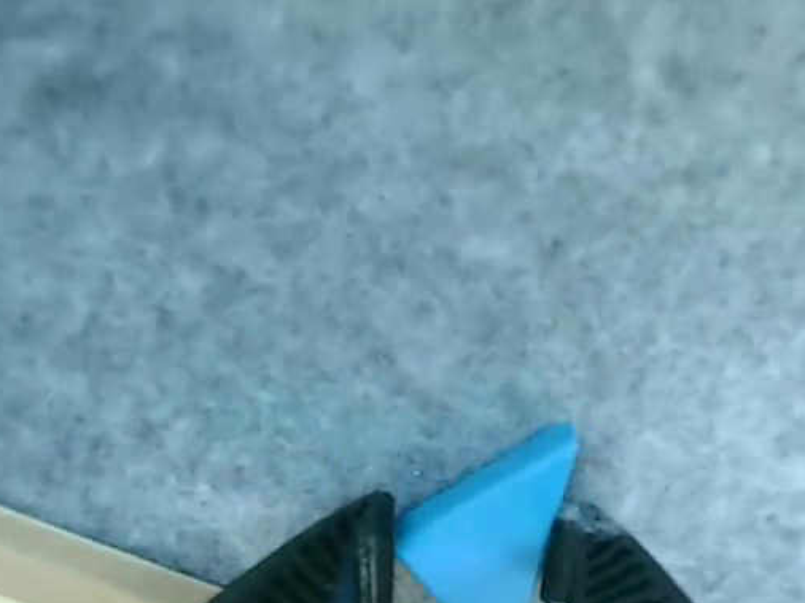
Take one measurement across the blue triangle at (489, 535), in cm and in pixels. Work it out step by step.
Real span ≈ 2.3 cm
Opposite edges: (405, 512), (544, 551)
Span in the image = √((544 - 405)² + (551 - 512)²) = 144 px
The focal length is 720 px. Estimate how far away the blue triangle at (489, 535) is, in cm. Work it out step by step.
Distance = focal length × real span / span in the image = 720 × 2.3 / 144 = 11.5 cm
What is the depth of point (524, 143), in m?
0.10
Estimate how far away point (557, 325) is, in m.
0.11
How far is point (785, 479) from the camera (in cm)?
11.5
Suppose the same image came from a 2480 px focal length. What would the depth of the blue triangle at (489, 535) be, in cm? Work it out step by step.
Distance = focal length × real span / span in the image = 2480 × 2.3 / 144 = 39.6 cm
